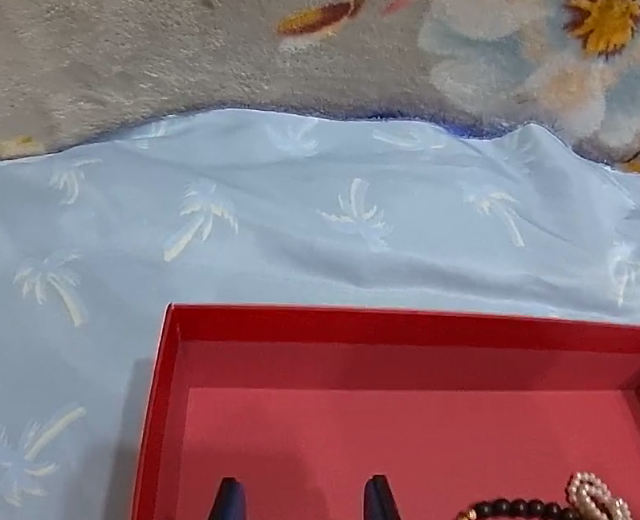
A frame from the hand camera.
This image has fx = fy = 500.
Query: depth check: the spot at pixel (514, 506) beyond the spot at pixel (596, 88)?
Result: Nope.
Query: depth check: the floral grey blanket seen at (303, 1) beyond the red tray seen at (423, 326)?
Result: Yep.
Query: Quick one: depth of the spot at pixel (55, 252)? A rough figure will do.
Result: Maybe 24 centimeters.
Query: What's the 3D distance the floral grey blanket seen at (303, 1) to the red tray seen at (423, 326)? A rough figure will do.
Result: About 22 centimeters, straight-line.
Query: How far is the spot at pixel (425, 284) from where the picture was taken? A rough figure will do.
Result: Roughly 25 centimeters.
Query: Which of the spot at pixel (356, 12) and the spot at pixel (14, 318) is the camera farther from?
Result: The spot at pixel (356, 12), it's more distant.
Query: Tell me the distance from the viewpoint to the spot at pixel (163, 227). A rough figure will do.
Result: Looks like 26 centimeters.
